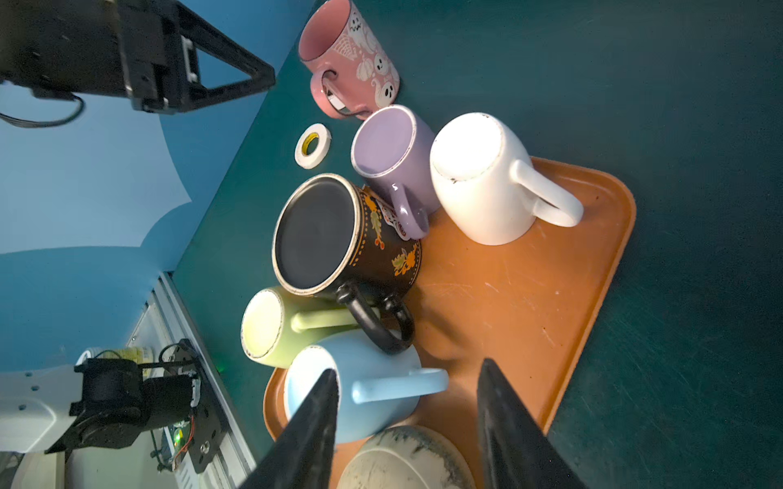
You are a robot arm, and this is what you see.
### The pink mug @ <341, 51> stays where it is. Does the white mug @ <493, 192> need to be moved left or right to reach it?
left

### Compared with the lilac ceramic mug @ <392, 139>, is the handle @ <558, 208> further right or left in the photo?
right

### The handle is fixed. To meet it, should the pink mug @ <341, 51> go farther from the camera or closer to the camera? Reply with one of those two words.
closer

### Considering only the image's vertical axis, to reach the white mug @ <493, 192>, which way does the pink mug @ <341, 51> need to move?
down

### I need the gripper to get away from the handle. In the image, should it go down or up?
down

